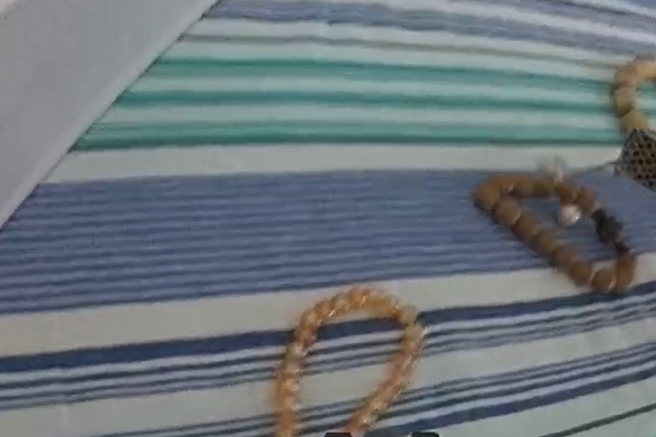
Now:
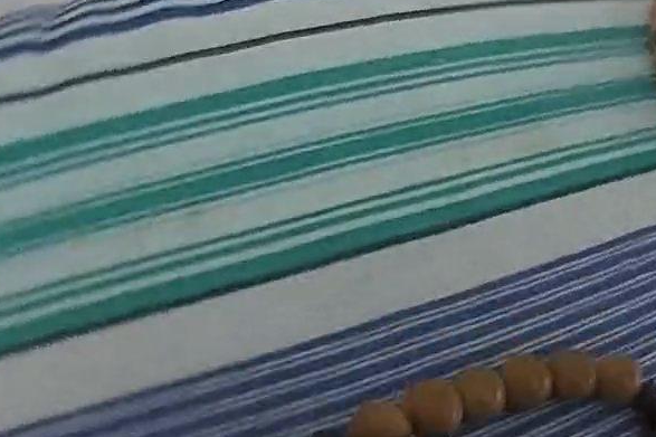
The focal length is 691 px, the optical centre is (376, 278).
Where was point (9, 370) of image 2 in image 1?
[327, 148]
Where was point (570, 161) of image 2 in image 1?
[566, 131]
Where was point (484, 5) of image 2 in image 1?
[532, 55]
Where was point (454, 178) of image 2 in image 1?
[515, 125]
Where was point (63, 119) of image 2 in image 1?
[344, 55]
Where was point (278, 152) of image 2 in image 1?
[442, 95]
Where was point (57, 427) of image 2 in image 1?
[350, 174]
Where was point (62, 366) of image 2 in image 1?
[352, 151]
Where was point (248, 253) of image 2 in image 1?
[431, 130]
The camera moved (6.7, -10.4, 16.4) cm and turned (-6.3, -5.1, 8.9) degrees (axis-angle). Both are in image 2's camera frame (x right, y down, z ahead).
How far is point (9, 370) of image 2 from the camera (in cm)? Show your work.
Same point in image 1: (327, 148)
Lens distortion: too large to triangulate
Depth ≈ 12.3 cm
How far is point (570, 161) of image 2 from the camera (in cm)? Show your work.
Same point in image 1: (566, 131)
Lens distortion: too large to triangulate
Depth ≈ 17.2 cm
